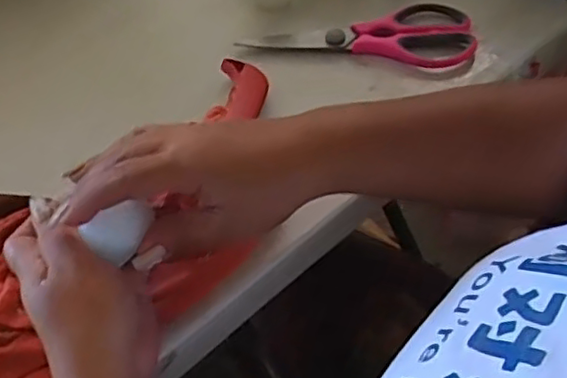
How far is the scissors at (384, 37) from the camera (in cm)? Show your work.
Edge pixels: (234, 42), (457, 71)
Real size across the line of sight ≈ 19.7 cm
Size in the image = sqrt((457 - 234)^2 + (71 - 42)^2) = 225 px
Focal length ≈ 650 px
Depth = focal length * real size / size in the image = 650 * 19.7 / 225 = 56.9 cm
